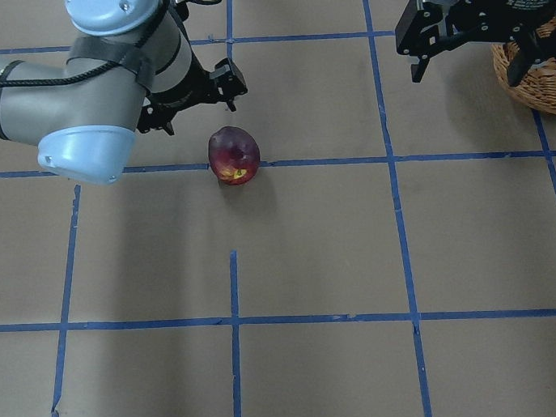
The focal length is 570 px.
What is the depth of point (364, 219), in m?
0.837
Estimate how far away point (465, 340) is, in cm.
75.8
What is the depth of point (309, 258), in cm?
81.7
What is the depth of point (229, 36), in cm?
98.7
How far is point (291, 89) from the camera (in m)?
0.938
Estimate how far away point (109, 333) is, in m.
0.791
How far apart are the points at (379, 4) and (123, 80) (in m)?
0.654
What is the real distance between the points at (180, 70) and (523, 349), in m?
0.581
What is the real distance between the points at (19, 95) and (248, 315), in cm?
45.4
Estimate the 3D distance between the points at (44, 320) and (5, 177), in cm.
24.3
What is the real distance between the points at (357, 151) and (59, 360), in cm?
53.3
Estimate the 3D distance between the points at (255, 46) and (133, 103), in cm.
52.2
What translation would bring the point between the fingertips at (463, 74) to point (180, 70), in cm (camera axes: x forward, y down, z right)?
4.5, -1.3, -28.1
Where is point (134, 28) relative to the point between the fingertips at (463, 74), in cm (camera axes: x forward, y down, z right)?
-6.0, -3.0, -31.4
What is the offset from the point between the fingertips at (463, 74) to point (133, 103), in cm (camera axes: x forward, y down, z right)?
-5.5, 3.5, -31.6
